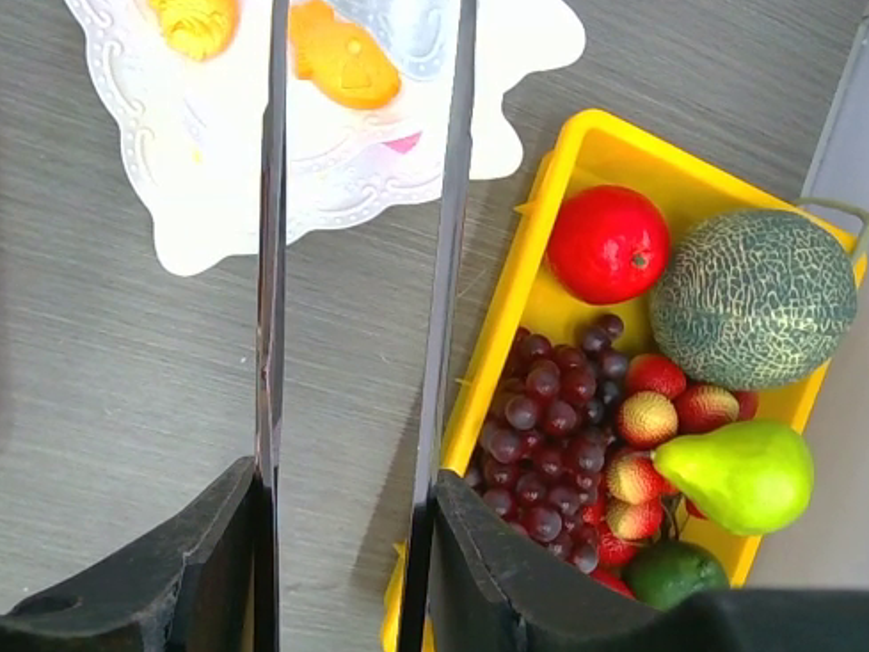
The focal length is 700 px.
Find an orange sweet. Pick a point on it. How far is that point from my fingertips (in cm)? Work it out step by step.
Where the fingertips would meet: pixel (345, 476), depth ≈ 14.9 cm
Orange sweet: pixel (342, 55), depth ≈ 30.8 cm
Forward = object depth - fingertip depth = 30.8 - 14.9 = 15.9 cm
Right of the fingertips ≈ -0.4 cm
Down from the fingertips ≈ -16.7 cm
Total distance = √(forward² + right² + down²) = √(15.9² + (-0.4)² + (-16.7)²) = 23.1 cm
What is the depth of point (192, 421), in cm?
45.8
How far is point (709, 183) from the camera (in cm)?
45.4
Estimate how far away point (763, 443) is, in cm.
40.8
